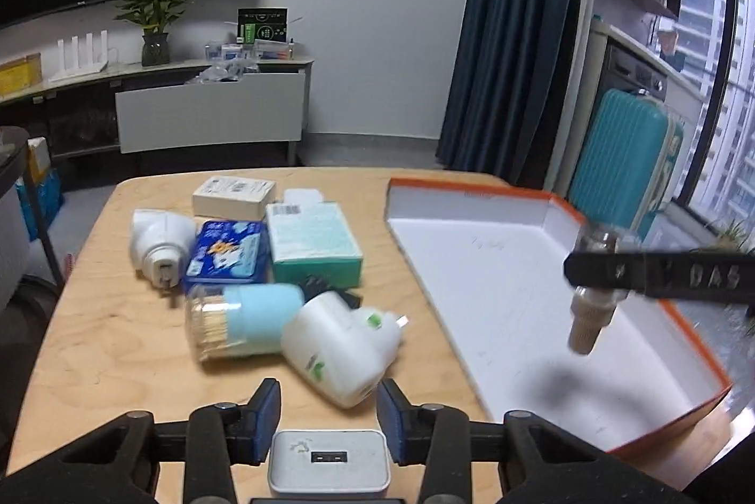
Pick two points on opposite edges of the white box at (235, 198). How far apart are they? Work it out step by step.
Real size: about 8.2 cm
Edges: (193, 194), (272, 202)
Apparent size = sqrt((272 - 193)^2 + (202 - 194)^2) = 79 px
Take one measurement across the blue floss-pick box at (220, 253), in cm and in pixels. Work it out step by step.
Real size: about 5.9 cm
Edges: (191, 257), (268, 247)
Apparent size = sqrt((268 - 191)^2 + (257 - 247)^2) = 78 px
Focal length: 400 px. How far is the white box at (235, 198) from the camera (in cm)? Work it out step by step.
Distance = focal length * real size / apparent size = 400 * 8.2 / 79 = 41.5 cm
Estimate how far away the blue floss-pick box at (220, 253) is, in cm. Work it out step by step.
Distance = focal length * real size / apparent size = 400 * 5.9 / 78 = 30.3 cm
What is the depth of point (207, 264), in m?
0.28
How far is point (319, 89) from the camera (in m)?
1.54
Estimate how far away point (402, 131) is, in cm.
174.8
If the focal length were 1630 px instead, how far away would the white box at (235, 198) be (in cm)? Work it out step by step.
Distance = focal length * real size / apparent size = 1630 * 8.2 / 79 = 169.2 cm
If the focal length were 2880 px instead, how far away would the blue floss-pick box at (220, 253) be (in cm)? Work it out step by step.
Distance = focal length * real size / apparent size = 2880 * 5.9 / 78 = 217.8 cm
